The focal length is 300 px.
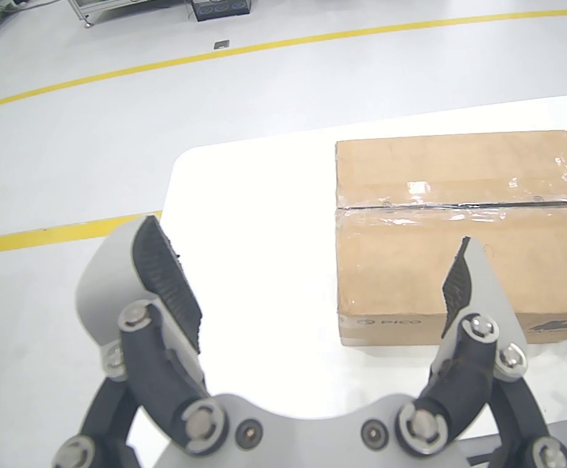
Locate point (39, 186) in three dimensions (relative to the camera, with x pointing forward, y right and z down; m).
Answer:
(1.698, -1.346, -0.264)

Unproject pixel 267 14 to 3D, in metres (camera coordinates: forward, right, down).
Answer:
(2.296, -0.135, -1.762)

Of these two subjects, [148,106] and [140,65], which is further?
[140,65]

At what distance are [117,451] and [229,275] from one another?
1.406ft

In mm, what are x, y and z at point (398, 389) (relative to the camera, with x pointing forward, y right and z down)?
(369, 147, 201)

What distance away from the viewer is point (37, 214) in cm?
157.9

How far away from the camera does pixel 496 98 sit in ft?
4.674

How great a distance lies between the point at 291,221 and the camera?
53.4 cm

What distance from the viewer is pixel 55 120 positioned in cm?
202.6

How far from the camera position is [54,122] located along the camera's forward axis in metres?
2.013

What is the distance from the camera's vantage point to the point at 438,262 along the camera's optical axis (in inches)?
11.27

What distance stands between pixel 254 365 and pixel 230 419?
15.16 inches

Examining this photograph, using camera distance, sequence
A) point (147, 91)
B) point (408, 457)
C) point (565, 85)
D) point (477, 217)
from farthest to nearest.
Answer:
point (147, 91)
point (565, 85)
point (477, 217)
point (408, 457)

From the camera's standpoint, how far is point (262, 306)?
46.3cm

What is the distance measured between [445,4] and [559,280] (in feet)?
8.714

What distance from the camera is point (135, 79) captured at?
6.925 feet

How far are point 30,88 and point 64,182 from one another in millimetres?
1347

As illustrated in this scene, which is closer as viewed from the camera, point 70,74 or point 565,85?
point 565,85

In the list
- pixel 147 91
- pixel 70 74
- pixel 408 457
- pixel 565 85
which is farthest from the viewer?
pixel 70 74

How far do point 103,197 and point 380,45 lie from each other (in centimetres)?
188.8

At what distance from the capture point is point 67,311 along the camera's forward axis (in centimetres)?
123.6

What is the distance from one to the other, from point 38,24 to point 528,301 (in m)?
4.696

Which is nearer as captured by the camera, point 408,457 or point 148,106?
point 408,457
